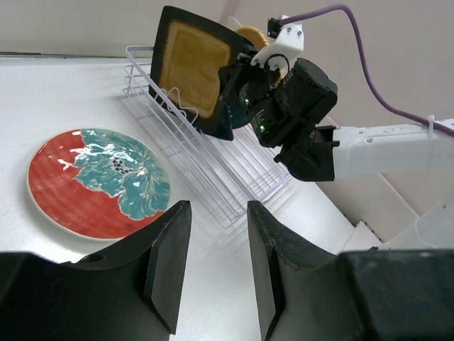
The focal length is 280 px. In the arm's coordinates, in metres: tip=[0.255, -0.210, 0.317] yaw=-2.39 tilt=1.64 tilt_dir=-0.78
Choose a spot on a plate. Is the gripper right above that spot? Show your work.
Plate: pixel (98, 182)
Going straight down, the gripper lands at: (105, 336)
Offset right in the image ≈ -0.078 m
Offset up in the image ≈ 0.210 m
Image right, in the arm's axes = (cos(yaw), sin(yaw)) = (cos(-2.39), sin(-2.39)) = (-0.731, -0.683)
Image up, in the arm's axes = (-sin(yaw), cos(yaw)) = (0.683, -0.731)
Move = offset right · image right + offset up · image up = -0.078 · (-0.731, -0.683) + 0.210 · (0.683, -0.731) = (0.200, -0.100) m
Goal = tip + move = (0.255, -0.210) + (0.200, -0.100) = (0.455, -0.310) m
Length of the move = √(0.200² + (-0.100)²) = 0.224 m
Lined up (within 0.02 m)? 0.224 ≥ 0.02, so no
